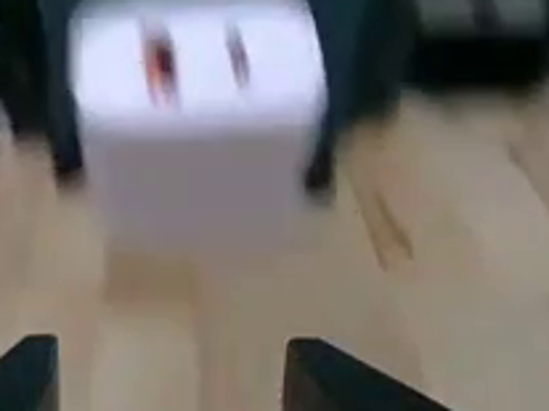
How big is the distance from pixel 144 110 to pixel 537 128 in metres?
0.476

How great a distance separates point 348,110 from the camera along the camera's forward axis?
0.182 meters

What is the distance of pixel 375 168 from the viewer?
544 mm

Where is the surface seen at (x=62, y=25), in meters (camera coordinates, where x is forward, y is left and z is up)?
(0.194, 0.049, 0.042)

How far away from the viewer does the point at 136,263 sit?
45.9cm

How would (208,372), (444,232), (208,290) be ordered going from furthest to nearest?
(444,232), (208,290), (208,372)

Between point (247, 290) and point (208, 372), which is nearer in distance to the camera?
point (208, 372)

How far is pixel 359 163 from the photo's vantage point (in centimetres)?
54.8

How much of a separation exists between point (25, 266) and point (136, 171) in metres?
0.327

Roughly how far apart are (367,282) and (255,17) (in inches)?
11.87

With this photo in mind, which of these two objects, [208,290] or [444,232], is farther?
[444,232]

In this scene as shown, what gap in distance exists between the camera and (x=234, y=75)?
0.150m

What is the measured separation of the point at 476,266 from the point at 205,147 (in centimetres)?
32.9

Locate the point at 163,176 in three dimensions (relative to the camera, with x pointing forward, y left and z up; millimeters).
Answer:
(155, 20, 5)

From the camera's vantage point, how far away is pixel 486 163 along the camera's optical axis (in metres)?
0.545

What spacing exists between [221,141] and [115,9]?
0.107 ft

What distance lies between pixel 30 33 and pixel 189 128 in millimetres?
90

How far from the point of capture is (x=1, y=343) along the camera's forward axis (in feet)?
1.321

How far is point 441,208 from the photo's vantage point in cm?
50.5

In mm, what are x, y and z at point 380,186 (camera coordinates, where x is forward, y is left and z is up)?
(525, -57, 10)

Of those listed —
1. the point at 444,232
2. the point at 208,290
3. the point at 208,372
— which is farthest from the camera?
the point at 444,232

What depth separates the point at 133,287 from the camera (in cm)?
44.1
